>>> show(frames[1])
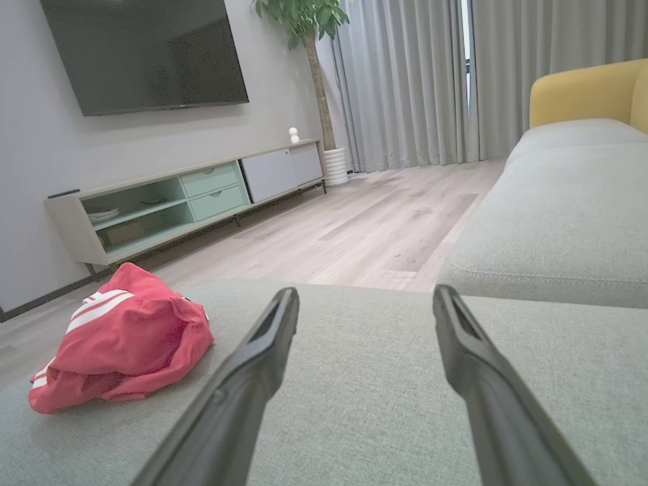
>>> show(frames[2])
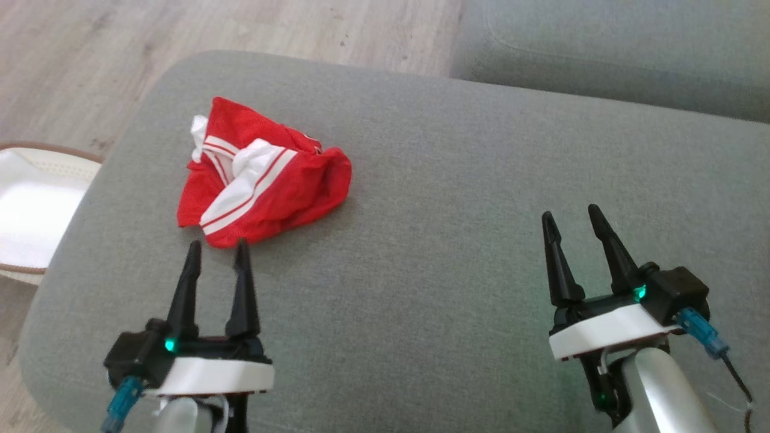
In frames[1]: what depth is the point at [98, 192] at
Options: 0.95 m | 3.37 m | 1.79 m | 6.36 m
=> 1.79 m
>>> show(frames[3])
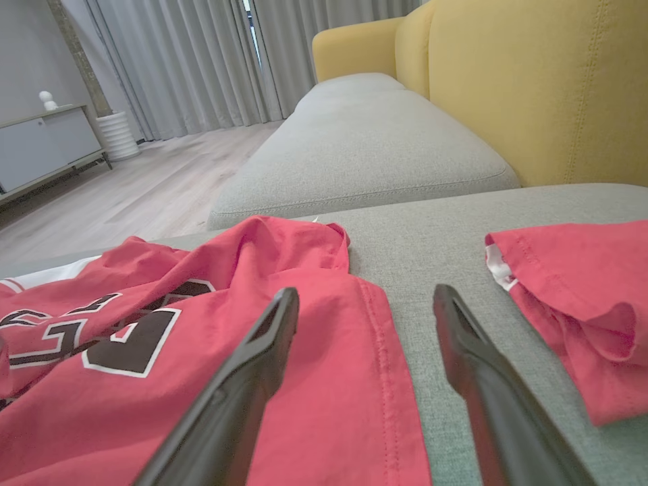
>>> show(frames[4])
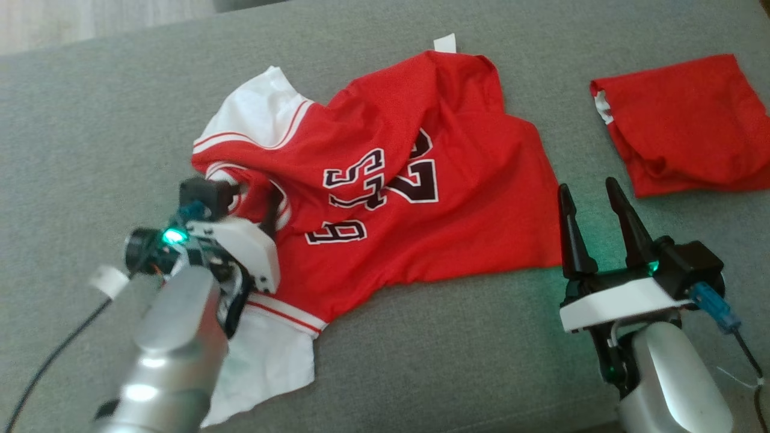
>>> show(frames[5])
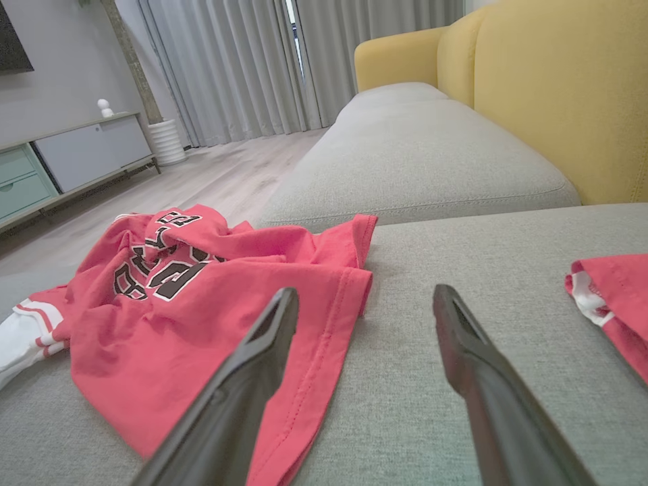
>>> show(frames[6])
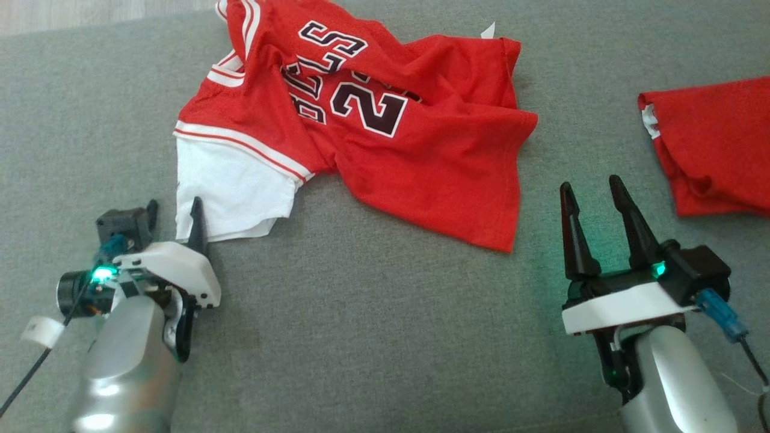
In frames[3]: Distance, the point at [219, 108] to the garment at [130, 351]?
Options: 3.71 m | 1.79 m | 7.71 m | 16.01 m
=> 3.71 m
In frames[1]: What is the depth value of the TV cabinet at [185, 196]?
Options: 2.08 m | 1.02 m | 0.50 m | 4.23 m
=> 2.08 m
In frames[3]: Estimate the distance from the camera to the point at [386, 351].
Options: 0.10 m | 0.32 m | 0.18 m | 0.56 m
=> 0.18 m
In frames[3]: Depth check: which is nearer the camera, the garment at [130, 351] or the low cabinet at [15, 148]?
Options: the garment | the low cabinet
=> the garment
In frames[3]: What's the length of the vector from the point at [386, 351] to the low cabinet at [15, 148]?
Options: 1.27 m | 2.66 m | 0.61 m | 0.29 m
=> 2.66 m
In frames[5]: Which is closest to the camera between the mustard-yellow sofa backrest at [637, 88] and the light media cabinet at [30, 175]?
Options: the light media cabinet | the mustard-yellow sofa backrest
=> the mustard-yellow sofa backrest
